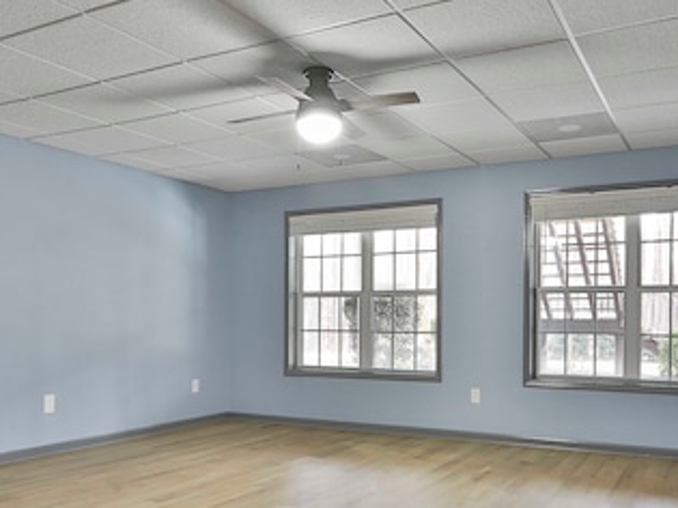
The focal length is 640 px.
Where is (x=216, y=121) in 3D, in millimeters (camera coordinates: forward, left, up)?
(4644, 836, 897)

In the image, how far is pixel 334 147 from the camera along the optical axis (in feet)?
17.5

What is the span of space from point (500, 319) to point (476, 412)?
861 mm

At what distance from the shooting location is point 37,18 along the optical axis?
124 inches

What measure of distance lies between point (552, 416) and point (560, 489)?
136 cm

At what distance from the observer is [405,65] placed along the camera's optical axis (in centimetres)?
357

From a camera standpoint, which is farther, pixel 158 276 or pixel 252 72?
pixel 158 276

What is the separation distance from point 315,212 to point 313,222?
117 mm

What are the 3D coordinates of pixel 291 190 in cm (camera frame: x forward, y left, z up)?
(690, 48, 64)

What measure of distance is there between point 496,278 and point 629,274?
1.11 metres

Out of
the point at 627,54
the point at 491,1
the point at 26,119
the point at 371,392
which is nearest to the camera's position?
the point at 491,1

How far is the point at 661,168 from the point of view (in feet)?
16.7

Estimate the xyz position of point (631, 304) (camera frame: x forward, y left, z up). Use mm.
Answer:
(5157, -2435, -428)

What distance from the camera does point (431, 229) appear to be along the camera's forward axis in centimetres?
614

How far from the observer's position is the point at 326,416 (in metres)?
6.40

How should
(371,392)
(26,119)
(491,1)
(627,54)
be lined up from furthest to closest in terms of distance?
(371,392), (26,119), (627,54), (491,1)

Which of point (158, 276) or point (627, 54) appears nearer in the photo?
point (627, 54)

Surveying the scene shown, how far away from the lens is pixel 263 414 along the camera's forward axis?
682 cm

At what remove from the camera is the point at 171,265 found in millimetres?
6434

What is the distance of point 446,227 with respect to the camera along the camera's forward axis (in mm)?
5951

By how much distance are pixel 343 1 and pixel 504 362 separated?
11.9ft

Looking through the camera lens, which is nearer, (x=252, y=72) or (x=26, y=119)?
(x=252, y=72)

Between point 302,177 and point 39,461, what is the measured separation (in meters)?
3.39
